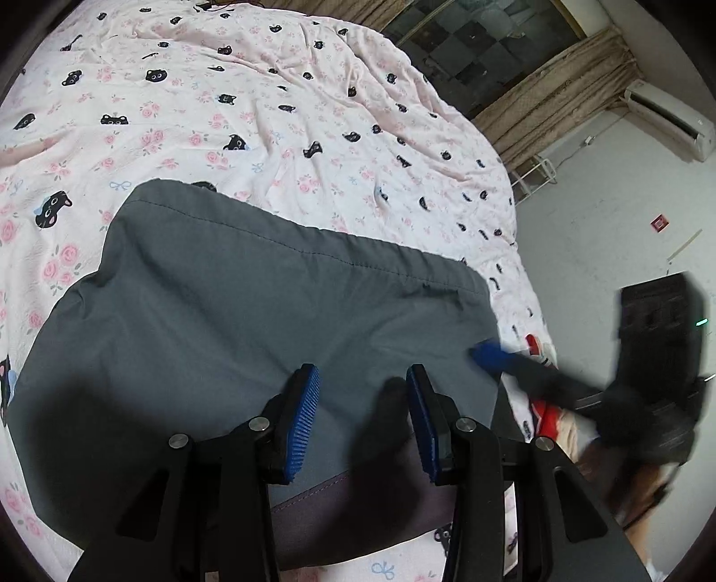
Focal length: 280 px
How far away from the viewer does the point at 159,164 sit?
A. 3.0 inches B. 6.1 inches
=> B. 6.1 inches
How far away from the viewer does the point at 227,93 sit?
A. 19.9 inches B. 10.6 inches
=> B. 10.6 inches
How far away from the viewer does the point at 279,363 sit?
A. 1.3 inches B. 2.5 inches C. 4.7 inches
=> C. 4.7 inches
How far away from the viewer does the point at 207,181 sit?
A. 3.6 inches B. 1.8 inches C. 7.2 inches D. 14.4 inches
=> C. 7.2 inches
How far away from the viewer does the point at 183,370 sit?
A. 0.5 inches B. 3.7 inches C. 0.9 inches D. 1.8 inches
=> B. 3.7 inches
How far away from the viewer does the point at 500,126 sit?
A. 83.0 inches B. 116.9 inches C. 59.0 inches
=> C. 59.0 inches
